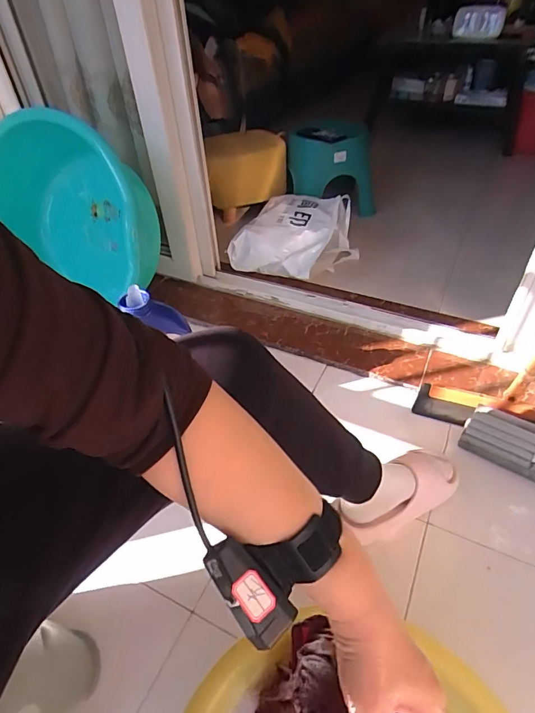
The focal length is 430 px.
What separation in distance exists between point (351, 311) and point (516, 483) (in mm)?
530

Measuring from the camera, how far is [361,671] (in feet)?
0.938

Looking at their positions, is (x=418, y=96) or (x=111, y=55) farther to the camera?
(x=418, y=96)

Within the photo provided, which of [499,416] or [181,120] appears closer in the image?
[499,416]

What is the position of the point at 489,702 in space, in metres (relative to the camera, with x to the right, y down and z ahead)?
(0.235, 0.367, 0.455)

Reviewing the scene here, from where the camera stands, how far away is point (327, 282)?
4.016 ft

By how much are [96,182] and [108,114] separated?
28.4 centimetres

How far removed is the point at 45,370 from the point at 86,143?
2.863 feet

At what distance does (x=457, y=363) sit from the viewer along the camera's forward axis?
0.999 meters

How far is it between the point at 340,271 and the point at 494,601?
0.870 metres

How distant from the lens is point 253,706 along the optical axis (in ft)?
1.691

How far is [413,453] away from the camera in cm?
80.8

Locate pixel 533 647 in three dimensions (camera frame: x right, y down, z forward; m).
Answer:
(0.392, 0.429, 0.631)

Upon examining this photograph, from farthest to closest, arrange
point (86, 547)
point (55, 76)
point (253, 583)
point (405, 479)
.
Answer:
1. point (55, 76)
2. point (405, 479)
3. point (86, 547)
4. point (253, 583)

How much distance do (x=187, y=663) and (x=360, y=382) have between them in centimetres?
63.0

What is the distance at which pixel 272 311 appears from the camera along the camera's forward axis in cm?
118.8

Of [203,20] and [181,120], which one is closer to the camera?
[181,120]

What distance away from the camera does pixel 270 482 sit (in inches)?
11.70

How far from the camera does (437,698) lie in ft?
0.966

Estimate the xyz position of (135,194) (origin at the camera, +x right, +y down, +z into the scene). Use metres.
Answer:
(-0.318, -0.391, 1.037)

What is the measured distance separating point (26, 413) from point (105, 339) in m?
0.058

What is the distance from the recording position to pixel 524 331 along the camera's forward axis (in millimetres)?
942

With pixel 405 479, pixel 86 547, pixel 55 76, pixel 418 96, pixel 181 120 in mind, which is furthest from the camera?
pixel 418 96
